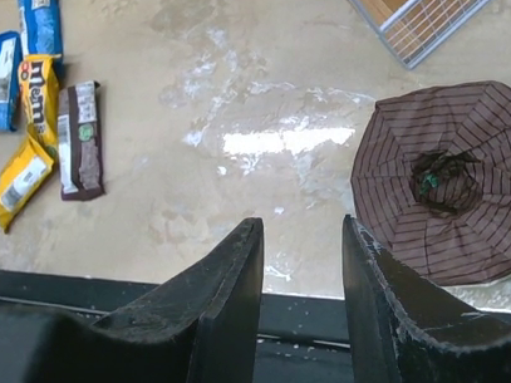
If a gripper meant to grasp the leftmost of the small blue packet located at (0,93) or the brown-and-purple packet located at (78,117) in the image slipped onto the other one, which did it end up grasping? the brown-and-purple packet
If the brown-and-purple packet located at (78,117) drifted to the right in the image and the small blue packet located at (0,93) didn't move, would the two get closer horizontally? no
